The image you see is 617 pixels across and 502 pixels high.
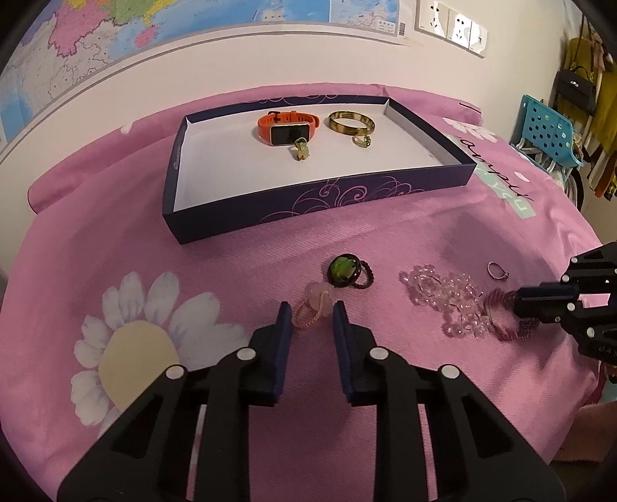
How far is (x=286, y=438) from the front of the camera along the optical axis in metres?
0.086

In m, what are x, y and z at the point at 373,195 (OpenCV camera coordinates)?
(0.051, -0.044, 0.188)

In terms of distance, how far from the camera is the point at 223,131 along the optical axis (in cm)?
25.4

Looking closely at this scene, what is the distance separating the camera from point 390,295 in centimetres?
13.8

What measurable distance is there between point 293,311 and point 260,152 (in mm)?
170

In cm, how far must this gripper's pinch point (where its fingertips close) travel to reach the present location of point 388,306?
4.6

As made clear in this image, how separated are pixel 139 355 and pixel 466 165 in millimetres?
314

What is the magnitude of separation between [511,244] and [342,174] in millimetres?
181

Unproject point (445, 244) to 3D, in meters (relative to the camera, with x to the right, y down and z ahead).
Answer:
(0.106, -0.003, 0.165)

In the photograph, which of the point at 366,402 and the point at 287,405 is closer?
the point at 366,402

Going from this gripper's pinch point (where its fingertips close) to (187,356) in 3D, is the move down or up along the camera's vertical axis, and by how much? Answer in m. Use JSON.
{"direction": "down", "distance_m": 0.024}

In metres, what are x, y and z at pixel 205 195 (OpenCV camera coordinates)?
(-0.090, -0.045, 0.185)

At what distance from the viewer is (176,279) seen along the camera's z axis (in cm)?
13.9

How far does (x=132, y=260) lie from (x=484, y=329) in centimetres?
25.8

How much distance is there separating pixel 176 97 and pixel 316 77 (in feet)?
0.736

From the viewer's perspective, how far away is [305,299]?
0.443 feet

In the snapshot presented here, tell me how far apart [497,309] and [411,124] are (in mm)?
265

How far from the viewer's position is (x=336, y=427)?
9.0cm

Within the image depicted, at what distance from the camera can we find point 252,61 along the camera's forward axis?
0.868 ft

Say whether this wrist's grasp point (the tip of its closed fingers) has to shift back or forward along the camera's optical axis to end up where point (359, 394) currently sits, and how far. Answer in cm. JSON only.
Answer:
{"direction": "back", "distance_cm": 6.6}

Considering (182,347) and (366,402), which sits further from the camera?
(182,347)

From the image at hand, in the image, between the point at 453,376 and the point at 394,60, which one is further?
the point at 394,60

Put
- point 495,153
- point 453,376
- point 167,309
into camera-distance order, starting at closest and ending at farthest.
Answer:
point 453,376
point 167,309
point 495,153

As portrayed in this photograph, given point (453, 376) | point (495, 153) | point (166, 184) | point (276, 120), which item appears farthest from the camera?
point (495, 153)

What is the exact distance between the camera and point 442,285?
0.142m

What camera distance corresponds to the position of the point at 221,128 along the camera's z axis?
10.11 inches

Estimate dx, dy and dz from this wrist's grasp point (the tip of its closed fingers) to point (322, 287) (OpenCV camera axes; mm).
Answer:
(7, -12, 9)
